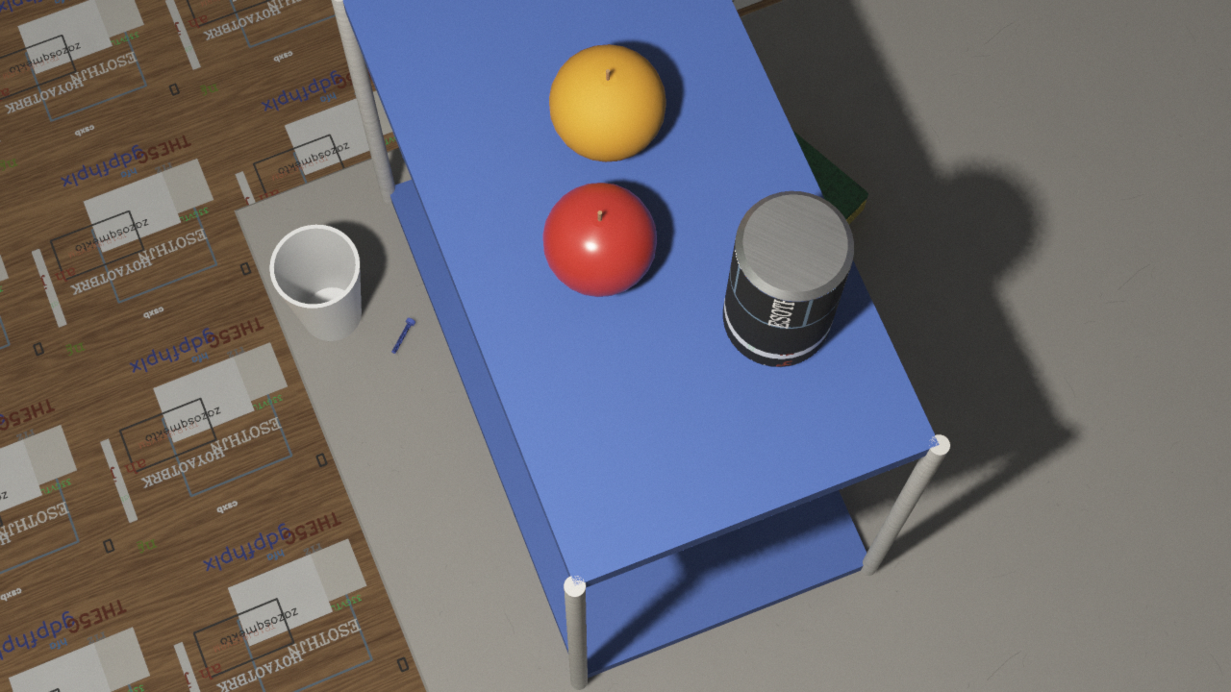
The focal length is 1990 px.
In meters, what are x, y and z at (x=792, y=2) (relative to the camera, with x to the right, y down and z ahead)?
(0.147, -0.286, 1.657)

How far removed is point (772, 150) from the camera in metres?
1.252

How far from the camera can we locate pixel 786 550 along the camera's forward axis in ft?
4.879

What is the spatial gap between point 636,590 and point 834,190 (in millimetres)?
354

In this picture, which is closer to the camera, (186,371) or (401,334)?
(401,334)

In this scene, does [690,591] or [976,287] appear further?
[976,287]

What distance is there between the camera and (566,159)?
1248 millimetres

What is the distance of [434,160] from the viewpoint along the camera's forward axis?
1.247 m

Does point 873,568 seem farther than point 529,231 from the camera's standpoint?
Yes

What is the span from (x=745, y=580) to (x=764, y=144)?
376 mm

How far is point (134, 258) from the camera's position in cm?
242.7

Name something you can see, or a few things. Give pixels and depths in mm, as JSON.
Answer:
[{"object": "cup", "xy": [319, 279], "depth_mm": 1549}]

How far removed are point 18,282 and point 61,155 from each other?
0.172 meters

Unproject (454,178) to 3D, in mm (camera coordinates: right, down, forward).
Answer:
(-100, -105, 1243)

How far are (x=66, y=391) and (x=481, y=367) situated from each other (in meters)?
1.003

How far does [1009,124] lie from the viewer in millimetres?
1622

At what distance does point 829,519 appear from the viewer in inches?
58.87

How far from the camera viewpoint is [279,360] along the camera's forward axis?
238.6 cm
